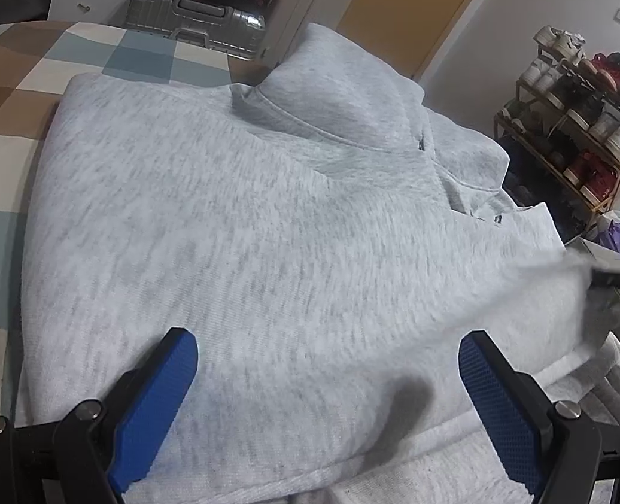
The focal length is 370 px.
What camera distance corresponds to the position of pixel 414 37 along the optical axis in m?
1.810

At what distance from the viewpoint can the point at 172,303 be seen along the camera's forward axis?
126 mm

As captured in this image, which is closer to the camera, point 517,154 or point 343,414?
point 343,414

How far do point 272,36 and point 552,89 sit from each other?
110.1cm

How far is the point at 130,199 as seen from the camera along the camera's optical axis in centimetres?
14.4

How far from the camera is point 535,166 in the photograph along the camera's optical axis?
1.296m

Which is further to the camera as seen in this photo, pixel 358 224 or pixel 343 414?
pixel 358 224

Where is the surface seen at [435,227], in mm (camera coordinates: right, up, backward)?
(84, 16, -234)

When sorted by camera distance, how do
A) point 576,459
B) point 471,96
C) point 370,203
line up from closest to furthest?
point 576,459, point 370,203, point 471,96

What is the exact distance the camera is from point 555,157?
1.145 meters

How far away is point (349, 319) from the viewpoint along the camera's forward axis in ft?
0.526

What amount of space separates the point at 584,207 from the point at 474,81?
1058 millimetres

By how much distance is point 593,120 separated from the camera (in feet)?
3.198

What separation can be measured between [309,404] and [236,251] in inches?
2.76

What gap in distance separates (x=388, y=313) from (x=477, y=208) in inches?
9.22

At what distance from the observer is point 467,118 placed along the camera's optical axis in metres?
1.816

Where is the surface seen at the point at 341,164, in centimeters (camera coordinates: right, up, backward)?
(2.3, 6.4, -26.7)

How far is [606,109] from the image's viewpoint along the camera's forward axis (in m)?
0.935

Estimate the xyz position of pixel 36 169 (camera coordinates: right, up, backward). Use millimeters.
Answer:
(-148, 42, -154)

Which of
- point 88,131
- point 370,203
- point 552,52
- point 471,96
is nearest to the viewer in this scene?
point 88,131

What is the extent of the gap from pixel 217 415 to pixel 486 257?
0.712ft

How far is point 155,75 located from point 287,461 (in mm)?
309
